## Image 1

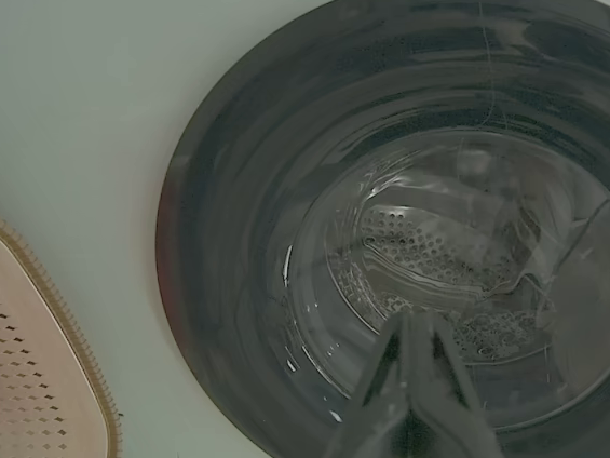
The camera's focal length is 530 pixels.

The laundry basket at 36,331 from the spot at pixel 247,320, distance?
172 millimeters
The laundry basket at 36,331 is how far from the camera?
477 millimeters
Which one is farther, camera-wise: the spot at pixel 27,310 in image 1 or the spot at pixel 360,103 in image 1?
the spot at pixel 27,310 in image 1
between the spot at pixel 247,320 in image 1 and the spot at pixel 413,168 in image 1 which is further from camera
the spot at pixel 247,320 in image 1
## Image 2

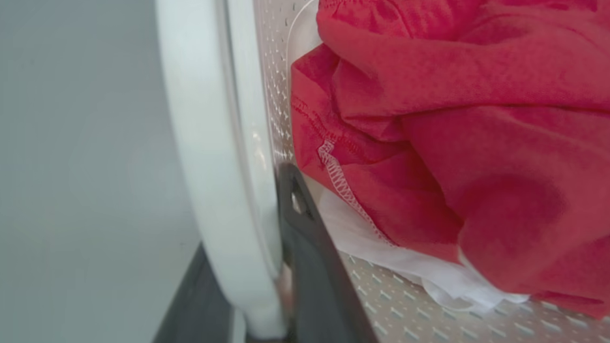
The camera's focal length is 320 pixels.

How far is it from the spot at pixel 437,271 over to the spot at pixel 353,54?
101 millimeters
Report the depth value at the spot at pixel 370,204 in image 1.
436 millimeters
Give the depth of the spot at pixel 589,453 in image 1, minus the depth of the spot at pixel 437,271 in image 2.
274 millimeters
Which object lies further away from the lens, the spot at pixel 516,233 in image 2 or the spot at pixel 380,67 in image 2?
the spot at pixel 380,67 in image 2
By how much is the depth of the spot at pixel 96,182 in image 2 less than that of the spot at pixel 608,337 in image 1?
193 millimeters
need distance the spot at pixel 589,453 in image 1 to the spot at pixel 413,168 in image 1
300 millimeters
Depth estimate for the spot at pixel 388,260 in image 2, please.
151 millimeters
